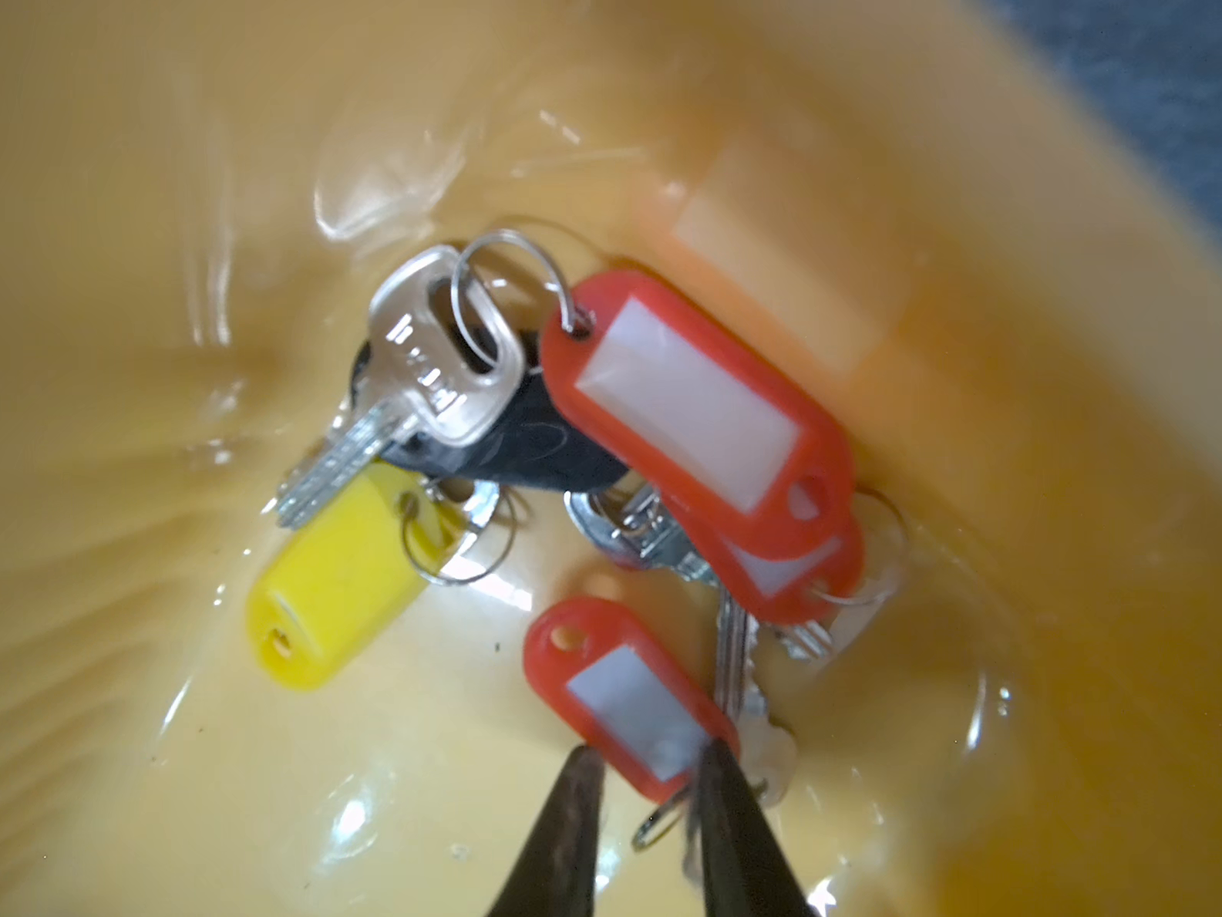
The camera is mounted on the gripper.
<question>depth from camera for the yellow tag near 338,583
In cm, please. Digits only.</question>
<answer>9.0</answer>
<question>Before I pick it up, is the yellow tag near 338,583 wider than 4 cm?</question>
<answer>No.</answer>
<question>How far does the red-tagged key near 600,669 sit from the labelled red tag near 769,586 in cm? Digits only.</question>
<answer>3.3</answer>
